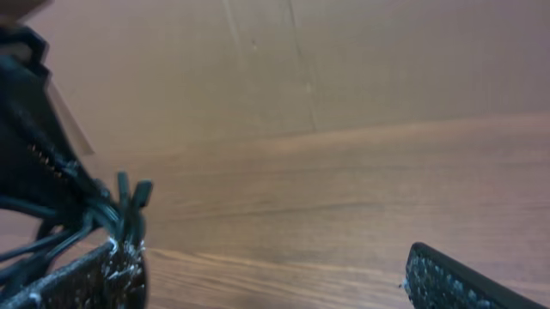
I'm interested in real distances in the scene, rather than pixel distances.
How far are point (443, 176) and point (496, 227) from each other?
0.111m

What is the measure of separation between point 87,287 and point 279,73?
0.602m

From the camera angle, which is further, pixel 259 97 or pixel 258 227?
pixel 259 97

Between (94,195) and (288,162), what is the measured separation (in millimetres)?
446

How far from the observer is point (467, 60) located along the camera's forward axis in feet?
1.650

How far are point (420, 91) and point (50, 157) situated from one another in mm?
595

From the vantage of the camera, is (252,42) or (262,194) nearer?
(262,194)

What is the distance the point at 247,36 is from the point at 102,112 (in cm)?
57.1

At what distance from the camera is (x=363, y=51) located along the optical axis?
0.552 metres

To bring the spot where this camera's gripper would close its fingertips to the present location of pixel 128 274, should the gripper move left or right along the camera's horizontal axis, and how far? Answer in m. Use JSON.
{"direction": "left", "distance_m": 0.046}

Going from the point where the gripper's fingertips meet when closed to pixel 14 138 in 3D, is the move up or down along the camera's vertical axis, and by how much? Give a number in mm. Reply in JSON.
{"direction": "up", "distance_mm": 42}

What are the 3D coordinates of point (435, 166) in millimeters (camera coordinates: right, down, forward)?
(258, 21, 439)

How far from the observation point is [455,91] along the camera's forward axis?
1.750 feet

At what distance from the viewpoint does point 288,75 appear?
62.6 cm

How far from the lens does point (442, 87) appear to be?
538 mm

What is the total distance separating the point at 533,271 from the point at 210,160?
0.592 m

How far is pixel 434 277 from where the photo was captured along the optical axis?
0.079m

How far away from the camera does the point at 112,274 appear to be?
0.261 feet

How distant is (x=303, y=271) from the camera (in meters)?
0.332

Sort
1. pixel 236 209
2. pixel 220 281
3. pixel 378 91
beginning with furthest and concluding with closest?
1. pixel 378 91
2. pixel 236 209
3. pixel 220 281

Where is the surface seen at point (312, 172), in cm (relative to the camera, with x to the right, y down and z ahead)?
(7.4, 3.5, 52.0)

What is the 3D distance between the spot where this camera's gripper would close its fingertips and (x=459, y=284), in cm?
5.4

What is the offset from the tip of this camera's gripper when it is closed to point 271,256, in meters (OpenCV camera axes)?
(-0.002, 0.101, 0.272)

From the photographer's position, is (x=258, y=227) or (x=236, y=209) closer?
(x=258, y=227)

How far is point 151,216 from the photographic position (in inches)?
20.89

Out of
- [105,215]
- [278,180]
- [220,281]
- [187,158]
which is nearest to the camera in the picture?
[105,215]

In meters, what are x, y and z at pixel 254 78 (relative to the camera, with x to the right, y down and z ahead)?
(-0.042, -0.176, 0.654)
